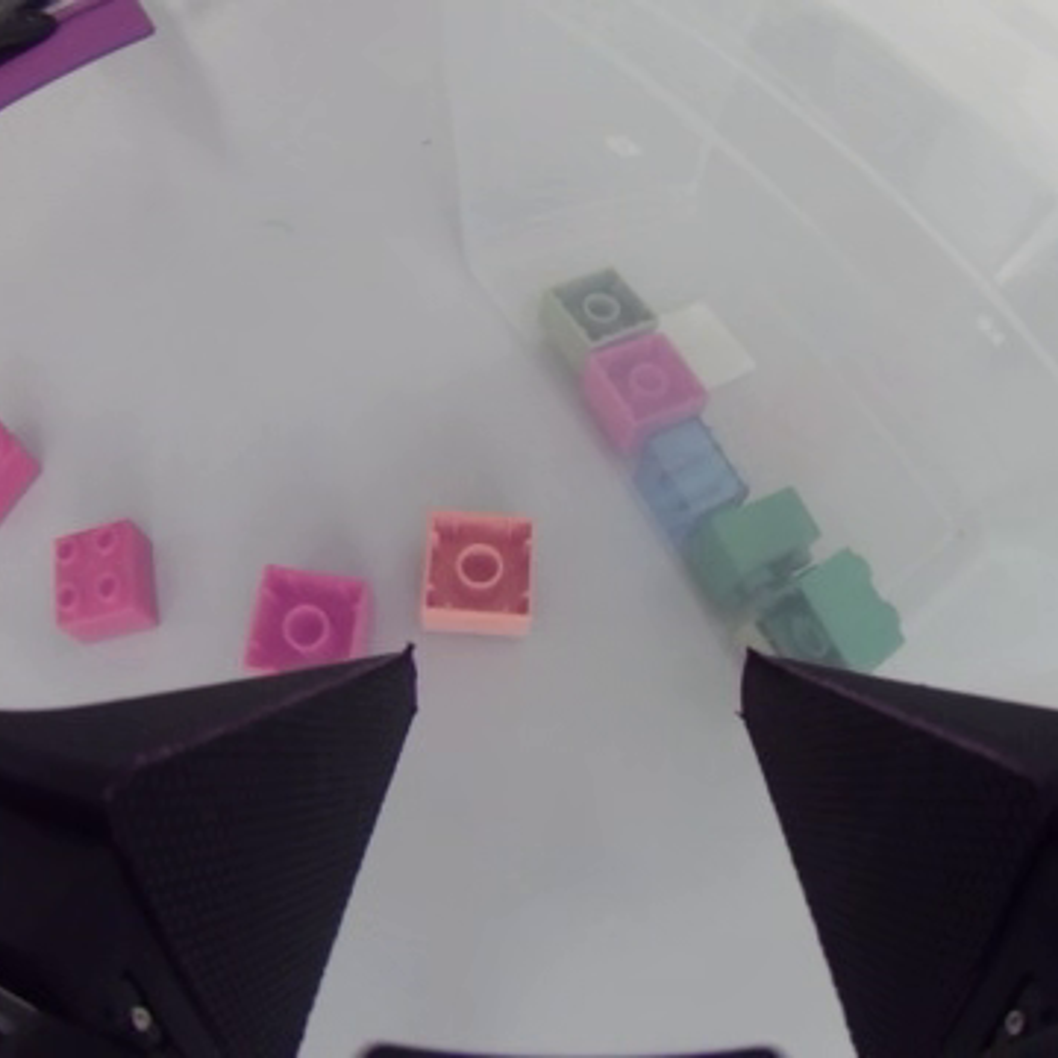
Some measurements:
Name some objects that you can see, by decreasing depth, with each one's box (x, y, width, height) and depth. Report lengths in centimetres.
- pink toy block: [420, 511, 112, 124]; 19.3 cm
- pink toy block: [244, 564, 126, 109]; 17.5 cm
- pink toy block: [53, 520, 106, 124]; 16.4 cm

